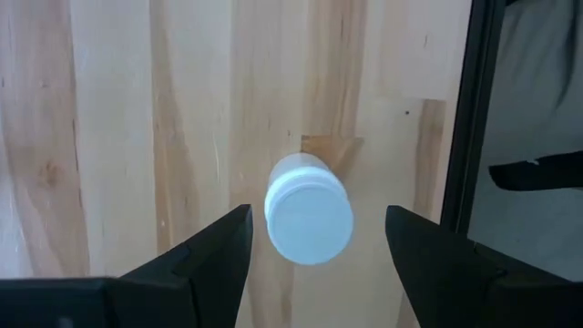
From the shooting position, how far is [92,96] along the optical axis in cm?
16.9

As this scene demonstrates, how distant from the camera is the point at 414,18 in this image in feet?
0.564

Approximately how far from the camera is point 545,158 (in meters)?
0.491

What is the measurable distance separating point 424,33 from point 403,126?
0.056 m

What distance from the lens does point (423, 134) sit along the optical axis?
0.611 ft

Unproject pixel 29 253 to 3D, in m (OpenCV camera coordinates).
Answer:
(-0.167, 0.055, 0.185)

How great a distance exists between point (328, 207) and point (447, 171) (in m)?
0.115

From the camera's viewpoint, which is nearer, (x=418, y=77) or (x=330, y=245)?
(x=330, y=245)

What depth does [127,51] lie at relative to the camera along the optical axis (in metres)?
0.166

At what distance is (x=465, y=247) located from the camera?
0.072 m

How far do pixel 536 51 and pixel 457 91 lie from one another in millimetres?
328

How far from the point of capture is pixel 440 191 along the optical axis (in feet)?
0.639

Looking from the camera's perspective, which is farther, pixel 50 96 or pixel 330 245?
pixel 50 96

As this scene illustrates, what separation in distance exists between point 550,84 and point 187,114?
1.533ft

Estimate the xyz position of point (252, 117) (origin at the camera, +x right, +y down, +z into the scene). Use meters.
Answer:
(-0.025, -0.030, 0.178)

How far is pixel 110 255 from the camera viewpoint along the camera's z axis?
18.9 centimetres

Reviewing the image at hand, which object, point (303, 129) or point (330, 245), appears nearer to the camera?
point (330, 245)
